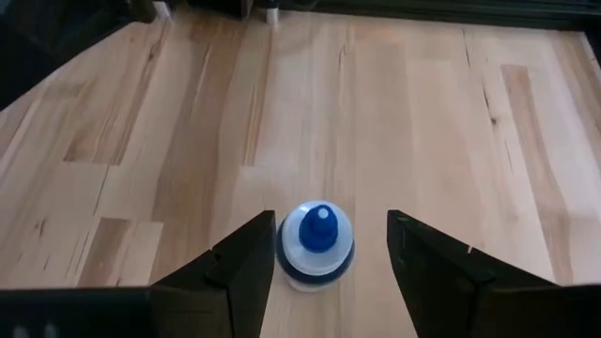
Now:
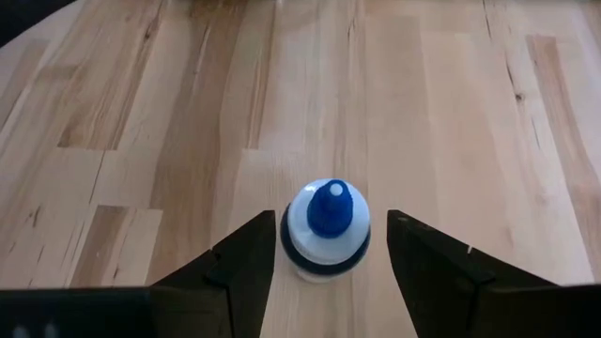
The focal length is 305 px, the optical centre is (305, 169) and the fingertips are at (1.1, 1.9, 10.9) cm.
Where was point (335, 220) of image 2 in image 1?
[323, 238]
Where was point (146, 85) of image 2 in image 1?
[149, 103]
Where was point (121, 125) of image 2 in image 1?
[125, 140]
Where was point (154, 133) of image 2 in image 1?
[156, 149]
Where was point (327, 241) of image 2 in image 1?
[316, 255]
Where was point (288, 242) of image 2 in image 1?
[282, 255]
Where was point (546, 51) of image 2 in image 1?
[518, 79]
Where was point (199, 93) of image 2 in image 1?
[199, 112]
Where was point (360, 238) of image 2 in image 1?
[344, 253]
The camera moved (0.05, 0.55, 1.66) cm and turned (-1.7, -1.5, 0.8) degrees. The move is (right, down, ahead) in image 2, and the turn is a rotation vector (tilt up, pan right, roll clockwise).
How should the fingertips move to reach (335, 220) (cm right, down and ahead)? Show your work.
In image 1: (323, 238)
Lens distortion: small
Without the rotation = (323, 238) rotated by (1.7, 1.5, -0.8) degrees = (332, 228)
Disparity in y = 228 - 220 = 8 px, too small to triangulate
Depth ≈ 8.9 cm
Right of the camera = (x - centre x) * depth / focal length = (335 - 305) * 8.9 / 305 = 0.9 cm
Down from the camera = (y - centre y) * depth / focal length = (220 - 169) * 8.9 / 305 = 1.5 cm
From the fingertips = (right, down, depth) - fingertips = (0.9, 1.5, 8.9) - (1.1, 1.9, 10.9) = (-0.2, -0.4, -2.0) cm
Between the fingers? maybe
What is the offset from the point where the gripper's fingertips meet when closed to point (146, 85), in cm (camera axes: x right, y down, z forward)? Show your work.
In image 1: (149, 103)
Lens distortion: small
Without the rotation = (149, 103) rotated by (1.7, 1.5, -0.8) degrees = (157, 97)
Disparity in y = 97 - 85 = 12 px
Pixels from centre = 97 - 169 = -72 px
Depth = (focal length * move down - pixels from centre * move ahead) / disparity = (305 * 0.55 - (-72) * 1.66) / 12 = (167.75 - (-119.52)) / 12 = 287.27 / 12 = 23.9 cm
Right of the camera ≈ -12.6 cm
Down from the camera ≈ -6.7 cm
From the fingertips = (right, down, depth) - fingertips = (-12.6, -6.7, 23.9) - (1.1, 1.9, 10.9) = (-13.7, -8.6, 13.0) cm
Between the fingers? no
